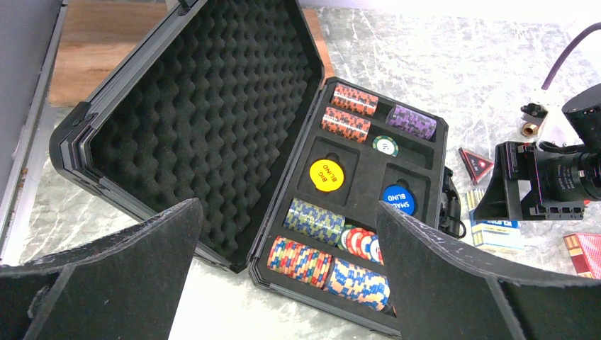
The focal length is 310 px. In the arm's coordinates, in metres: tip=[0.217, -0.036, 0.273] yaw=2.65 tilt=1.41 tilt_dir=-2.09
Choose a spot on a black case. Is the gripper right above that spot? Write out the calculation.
Black case: pixel (195, 127)
Spot straight below the gripper: (258, 282)
Offset right in the image ~ -0.076 m
Offset up in the image ~ 0.123 m
Image right, in the arm's axes = (cos(yaw), sin(yaw)) = (cos(2.65), sin(2.65)) = (-0.882, 0.472)
Image up, in the arm's axes = (-sin(yaw), cos(yaw)) = (-0.472, -0.882)
Move = offset right * image right + offset up * image up = -0.076 * (-0.882, 0.472) + 0.123 * (-0.472, -0.882) = (0.009, -0.144) m
New position = tip + move = (0.217, -0.036) + (0.009, -0.144) = (0.226, -0.180) m
Length of the move = sqrt(0.009**2 + (-0.144)**2) = 0.144 m
Lined up (within 0.02 m)? 0.144 >= 0.02, so no
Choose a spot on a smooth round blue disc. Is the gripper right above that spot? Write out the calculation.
Smooth round blue disc: pixel (397, 196)
Spot straight below the gripper: (258, 282)
Offset right in the image ~ 0.184 m
Offset up in the image ~ 0.124 m
Image right, in the arm's axes = (cos(yaw), sin(yaw)) = (cos(2.65), sin(2.65)) = (-0.882, 0.472)
Image up, in the arm's axes = (-sin(yaw), cos(yaw)) = (-0.472, -0.882)
Move = offset right * image right + offset up * image up = 0.184 * (-0.882, 0.472) + 0.124 * (-0.472, -0.882) = (-0.221, -0.023) m
New position = tip + move = (0.217, -0.036) + (-0.221, -0.023) = (-0.004, -0.059) m
Length of the move = sqrt((-0.221)**2 + (-0.023)**2) = 0.222 m
Lined up (within 0.02 m)? 0.222 >= 0.02, so no
